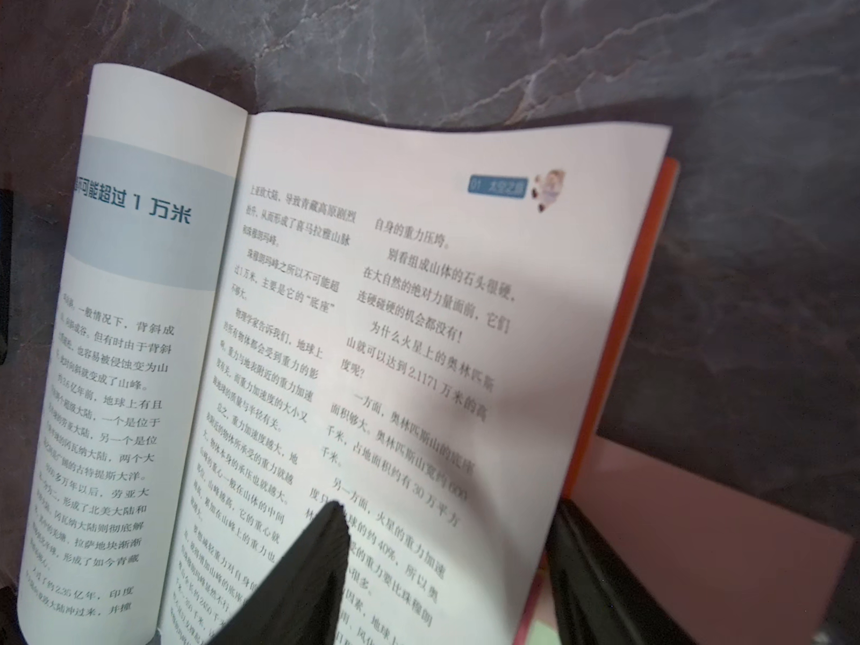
1. Robot, how far are your fingertips from the pink note at x=704, y=536? Measure in inches.
2.6 inches.
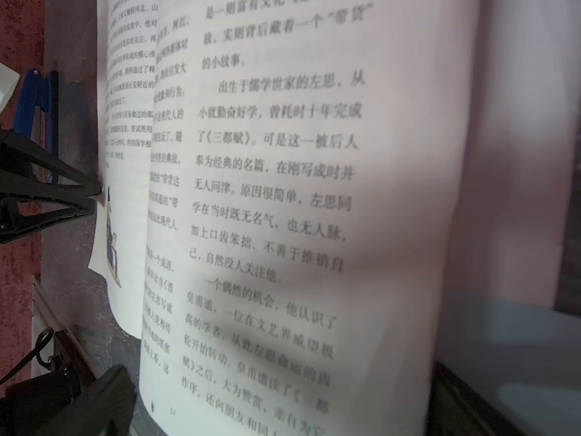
2. Robot, how far are your fingertips from the pale sheet at x=576, y=366? Measure in inches.
3.2 inches.
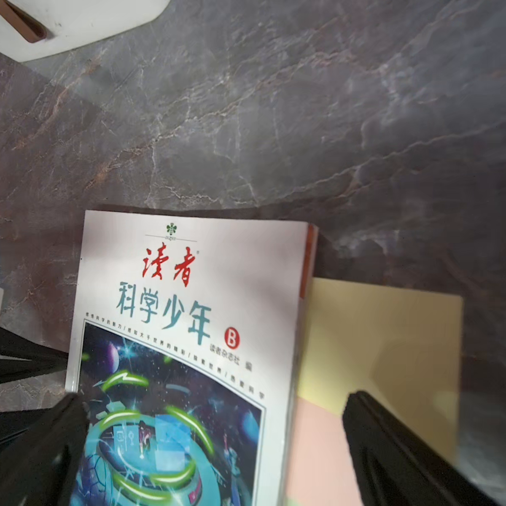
3. Robot, how far are your fingertips from the yellow sticky note at x=382, y=342? Measure in inches.
3.2 inches.
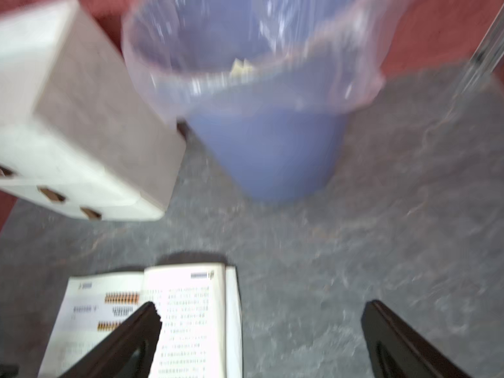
4. Robot, how far are your fingertips from the book at x=187, y=318? Measure in inches.
11.3 inches.
